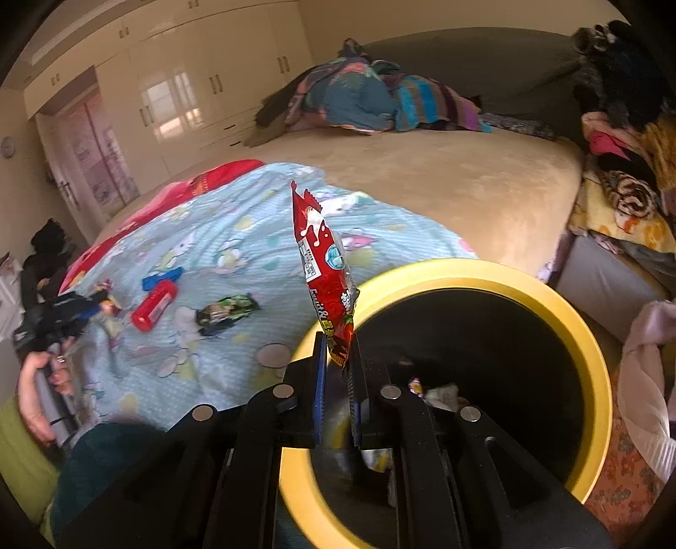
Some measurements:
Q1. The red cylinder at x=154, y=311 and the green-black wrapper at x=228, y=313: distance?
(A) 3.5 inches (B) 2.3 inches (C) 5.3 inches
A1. (C) 5.3 inches

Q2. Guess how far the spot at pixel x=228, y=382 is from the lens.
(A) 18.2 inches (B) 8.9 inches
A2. (B) 8.9 inches

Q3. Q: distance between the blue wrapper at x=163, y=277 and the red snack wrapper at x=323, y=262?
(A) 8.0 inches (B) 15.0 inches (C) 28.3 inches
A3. (B) 15.0 inches

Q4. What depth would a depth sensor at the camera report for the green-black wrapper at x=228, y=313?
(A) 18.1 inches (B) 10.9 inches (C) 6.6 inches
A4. (B) 10.9 inches

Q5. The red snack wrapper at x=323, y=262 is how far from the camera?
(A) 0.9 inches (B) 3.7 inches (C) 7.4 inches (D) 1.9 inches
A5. (B) 3.7 inches

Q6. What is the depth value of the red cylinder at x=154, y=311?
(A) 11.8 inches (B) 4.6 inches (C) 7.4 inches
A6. (A) 11.8 inches

